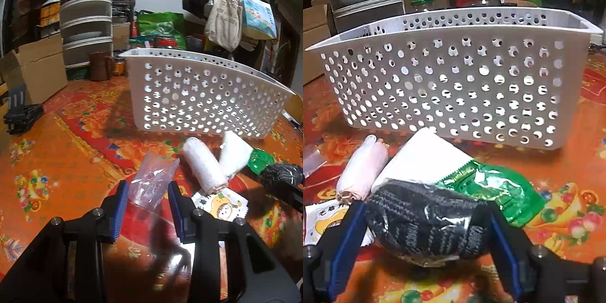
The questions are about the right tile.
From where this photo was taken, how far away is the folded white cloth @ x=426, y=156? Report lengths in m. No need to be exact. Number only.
0.19
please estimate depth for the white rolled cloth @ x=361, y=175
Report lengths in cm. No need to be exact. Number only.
18
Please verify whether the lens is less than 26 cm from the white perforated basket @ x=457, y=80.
yes
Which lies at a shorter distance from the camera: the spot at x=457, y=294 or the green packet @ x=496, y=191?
spot at x=457, y=294
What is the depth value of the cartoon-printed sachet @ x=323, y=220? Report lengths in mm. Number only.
165
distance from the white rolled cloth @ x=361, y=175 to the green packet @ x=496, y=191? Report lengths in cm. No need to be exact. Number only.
11
